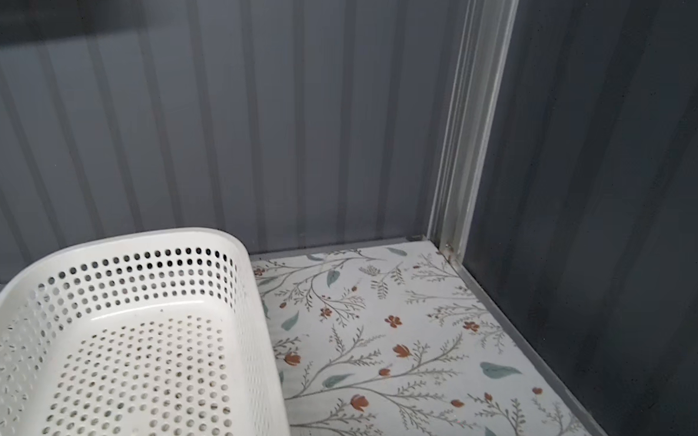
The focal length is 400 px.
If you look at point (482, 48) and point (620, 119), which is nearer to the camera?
point (620, 119)

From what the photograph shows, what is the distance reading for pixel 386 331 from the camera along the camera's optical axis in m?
0.42

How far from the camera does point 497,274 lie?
0.52 m

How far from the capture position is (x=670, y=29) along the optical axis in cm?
33.8

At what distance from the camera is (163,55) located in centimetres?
41.7

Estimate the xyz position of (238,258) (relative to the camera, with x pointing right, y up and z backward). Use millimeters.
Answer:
(-110, -36, -375)

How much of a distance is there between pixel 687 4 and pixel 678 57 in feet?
0.10

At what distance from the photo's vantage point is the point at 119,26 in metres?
0.39

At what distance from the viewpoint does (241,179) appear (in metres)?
0.50

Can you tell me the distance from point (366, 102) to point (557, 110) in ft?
0.61

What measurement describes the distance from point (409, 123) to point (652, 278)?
0.912ft

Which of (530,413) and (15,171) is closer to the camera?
(530,413)

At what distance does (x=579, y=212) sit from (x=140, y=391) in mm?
419

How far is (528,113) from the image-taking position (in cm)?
46.5

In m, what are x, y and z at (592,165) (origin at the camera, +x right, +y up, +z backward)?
(0.193, 0.037, -0.398)

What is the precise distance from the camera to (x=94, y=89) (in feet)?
1.34

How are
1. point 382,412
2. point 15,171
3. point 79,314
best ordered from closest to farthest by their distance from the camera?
point 382,412 → point 79,314 → point 15,171

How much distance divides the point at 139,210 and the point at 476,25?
0.44 m

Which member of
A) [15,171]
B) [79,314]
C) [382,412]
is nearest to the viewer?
[382,412]

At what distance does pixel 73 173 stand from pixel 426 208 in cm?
47.0

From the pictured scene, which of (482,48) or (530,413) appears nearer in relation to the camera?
(530,413)

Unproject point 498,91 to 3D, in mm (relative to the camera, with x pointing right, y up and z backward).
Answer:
(153, 125, -505)

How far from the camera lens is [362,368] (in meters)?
0.38
